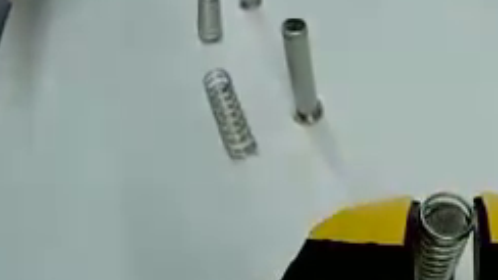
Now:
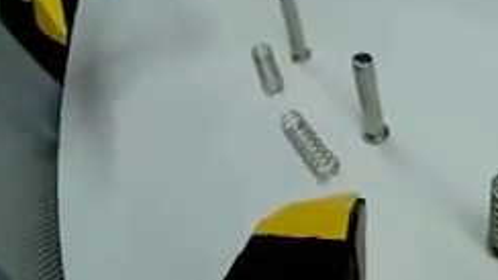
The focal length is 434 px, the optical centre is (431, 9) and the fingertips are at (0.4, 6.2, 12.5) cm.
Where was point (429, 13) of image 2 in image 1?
out of view
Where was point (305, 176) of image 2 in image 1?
[220, 151]
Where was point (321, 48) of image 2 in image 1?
out of view
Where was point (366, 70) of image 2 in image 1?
[297, 39]
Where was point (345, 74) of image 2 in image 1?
[278, 39]
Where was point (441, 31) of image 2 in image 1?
out of view
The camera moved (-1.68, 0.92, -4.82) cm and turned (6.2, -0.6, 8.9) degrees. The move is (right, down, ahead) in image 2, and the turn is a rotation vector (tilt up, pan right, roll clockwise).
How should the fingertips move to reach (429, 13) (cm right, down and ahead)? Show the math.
In image 1: out of view, so can't triangulate
Estimated depth ≈ 38.7 cm
Right of the camera = (x - centre x) × depth / focal length = (429 - 431) × 38.7 / 434 = -0.2 cm
Down from the camera = (y - centre y) × depth / focal length = (13 - 9) × 38.7 / 434 = 0.4 cm
From the fingertips = (right, down, depth) - fingertips = (-0.2, 0.4, 38.7) - (0.4, 6.2, 12.5) = (-0.6, -5.8, 26.2) cm
If I closed now, would that point be between the fingertips? no
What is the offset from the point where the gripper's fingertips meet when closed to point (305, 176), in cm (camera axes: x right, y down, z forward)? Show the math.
In image 1: (220, 151)
Lens distortion: too large to triangulate
Estimated depth ≈ 22.9 cm
Right of the camera ≈ -7.2 cm
Down from the camera ≈ 9.6 cm
From the fingertips = (right, down, depth) - fingertips = (-7.2, 9.6, 22.9) - (0.4, 6.2, 12.5) = (-7.6, 3.4, 10.4) cm
If I closed now, would that point be between the fingertips? no
